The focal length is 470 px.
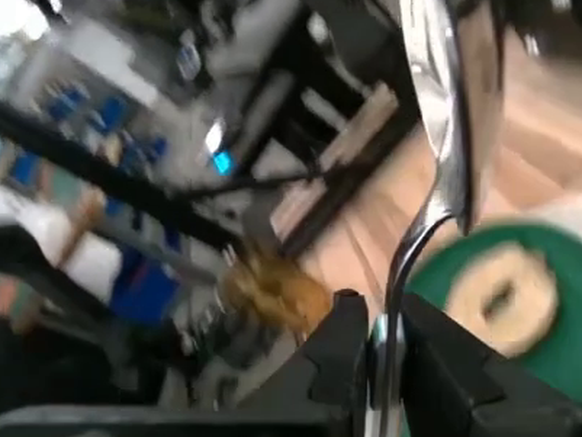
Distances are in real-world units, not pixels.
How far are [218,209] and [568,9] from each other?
20.42 inches

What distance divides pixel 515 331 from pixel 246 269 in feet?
1.05

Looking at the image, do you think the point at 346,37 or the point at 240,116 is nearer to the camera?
the point at 346,37

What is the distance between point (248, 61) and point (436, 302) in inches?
37.52

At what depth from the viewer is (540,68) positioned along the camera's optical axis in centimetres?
56.6

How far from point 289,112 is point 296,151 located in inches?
3.96

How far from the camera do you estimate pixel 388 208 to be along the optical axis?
679 millimetres

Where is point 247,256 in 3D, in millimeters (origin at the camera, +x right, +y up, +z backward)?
(-53, -48, -599)

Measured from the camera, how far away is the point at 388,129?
2.428 feet

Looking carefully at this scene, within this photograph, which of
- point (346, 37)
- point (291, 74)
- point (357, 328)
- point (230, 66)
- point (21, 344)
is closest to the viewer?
point (357, 328)

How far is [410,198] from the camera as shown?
0.65m

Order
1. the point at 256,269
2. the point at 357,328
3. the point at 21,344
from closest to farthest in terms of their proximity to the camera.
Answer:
the point at 357,328
the point at 256,269
the point at 21,344

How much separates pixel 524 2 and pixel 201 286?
2.49 m

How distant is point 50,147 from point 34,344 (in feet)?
6.99

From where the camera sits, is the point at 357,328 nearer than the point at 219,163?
Yes

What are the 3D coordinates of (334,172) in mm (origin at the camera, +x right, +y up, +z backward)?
(70, 72, -736)

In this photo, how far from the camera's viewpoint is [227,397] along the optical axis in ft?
7.96

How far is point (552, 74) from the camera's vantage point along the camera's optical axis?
546 millimetres

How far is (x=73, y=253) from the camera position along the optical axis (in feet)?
7.91

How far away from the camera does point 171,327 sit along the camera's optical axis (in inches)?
34.46

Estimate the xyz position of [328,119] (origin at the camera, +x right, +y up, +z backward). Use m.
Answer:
(0.102, 0.258, -1.242)

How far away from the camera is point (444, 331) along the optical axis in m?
0.08

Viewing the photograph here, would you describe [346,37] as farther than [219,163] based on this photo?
No
